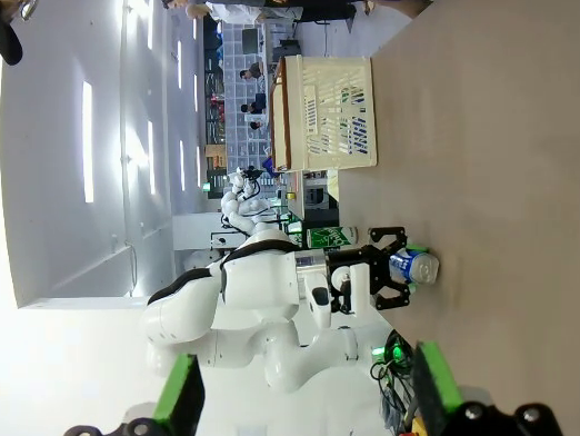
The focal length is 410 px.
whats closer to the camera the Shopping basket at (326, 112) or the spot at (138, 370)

The Shopping basket at (326, 112), by the look of it.

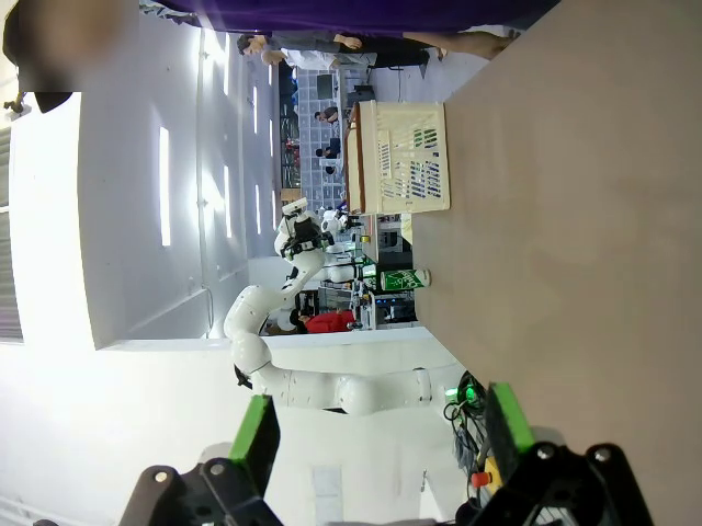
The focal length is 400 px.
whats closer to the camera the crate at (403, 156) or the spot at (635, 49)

The spot at (635, 49), by the look of it.

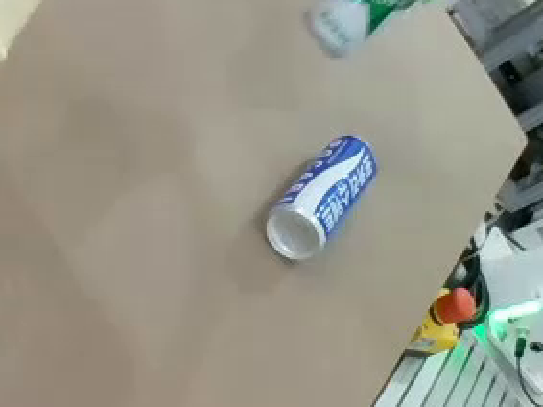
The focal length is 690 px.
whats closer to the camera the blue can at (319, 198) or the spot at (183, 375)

The spot at (183, 375), by the look of it.

